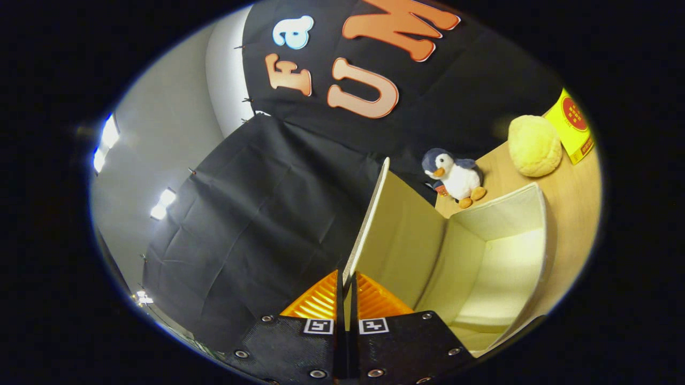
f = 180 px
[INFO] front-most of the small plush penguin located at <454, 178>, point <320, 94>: small plush penguin located at <454, 178>
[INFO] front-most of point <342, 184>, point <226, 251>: point <226, 251>
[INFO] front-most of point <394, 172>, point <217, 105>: point <394, 172>
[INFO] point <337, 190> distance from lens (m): 1.01
